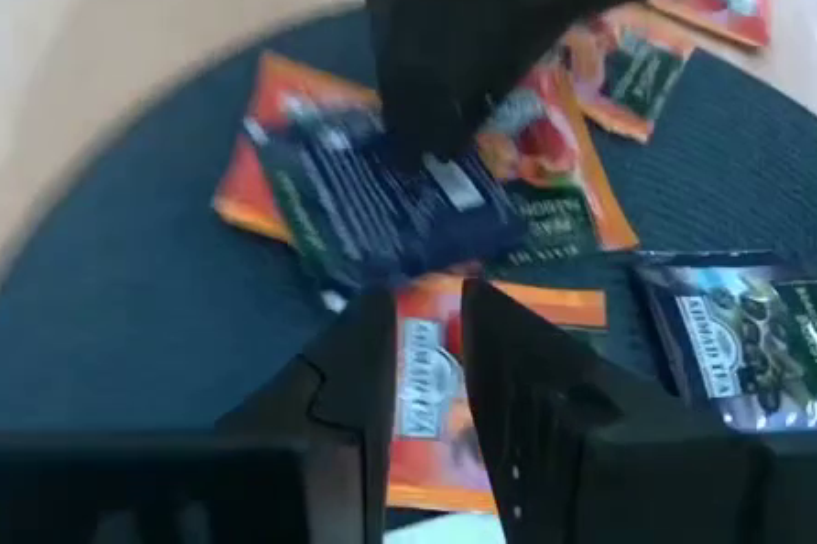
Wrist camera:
gripper-frame offset to the orange packet seen at (425, 380) - 8 millimetres to the right; 44 millimetres down; 41 millimetres forward
